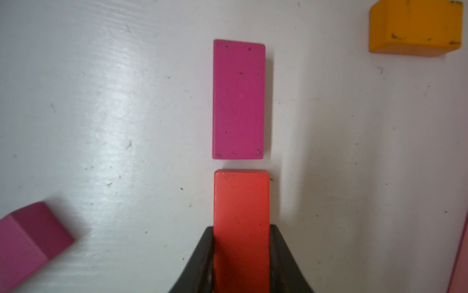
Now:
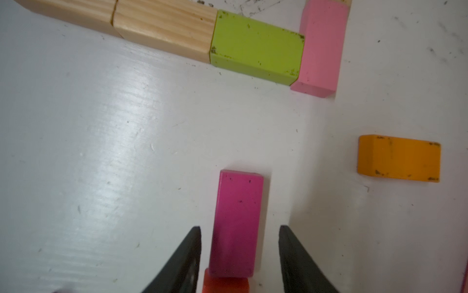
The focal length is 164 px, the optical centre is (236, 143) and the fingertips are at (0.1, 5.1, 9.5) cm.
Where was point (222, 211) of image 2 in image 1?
[221, 84]
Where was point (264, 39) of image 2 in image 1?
out of view
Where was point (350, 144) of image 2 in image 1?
[361, 18]
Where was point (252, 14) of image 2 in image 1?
out of view
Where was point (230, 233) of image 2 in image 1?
[233, 111]
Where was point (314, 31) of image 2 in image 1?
out of view
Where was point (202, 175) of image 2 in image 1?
[194, 58]
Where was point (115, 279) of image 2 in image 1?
[109, 183]
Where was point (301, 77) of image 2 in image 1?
out of view
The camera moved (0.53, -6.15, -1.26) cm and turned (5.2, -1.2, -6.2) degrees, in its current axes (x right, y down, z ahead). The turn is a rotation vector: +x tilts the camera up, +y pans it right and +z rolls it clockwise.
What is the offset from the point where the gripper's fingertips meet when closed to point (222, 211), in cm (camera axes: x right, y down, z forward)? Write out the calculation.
Same point in image 1: (221, 84)
Lens distortion: small
Corrected for the turn = (221, 84) rotated by (-5.2, 1.2, 6.2) degrees = (230, 99)
Parallax in y = 99 − 211 = -112 px
Pixels from centre = 99 − 143 = -44 px
Depth = (focal length × move down − pixels from centre × move ahead) ÷ parallax = (164 × (-6.15) − (-44) × (-1.26)) ÷ (-112) = (-1008.6 − 55.44) ÷ (-112) = -1064.04 ÷ (-112) = 9.5 cm
Right of the camera ≈ -0.8 cm
Down from the camera ≈ 3.7 cm
From the fingertips = (right, down, depth) − fingertips = (-0.8, 3.7, 9.5) − (0.1, 5.1, 9.5) = (-0.9, -1.4, 0.0) cm
Between the fingers? maybe
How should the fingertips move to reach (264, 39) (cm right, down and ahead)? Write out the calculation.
Same point in image 1: out of view, so can't triangulate
Depth by eye ≈ 11.1 cm
Right of the camera ≈ 1.9 cm
Down from the camera ≈ -6.6 cm
From the fingertips = (right, down, depth) − fingertips = (1.9, -6.6, 11.1) − (0.1, 5.1, 9.5) = (1.8, -11.7, 1.6) cm
Between the fingers? no
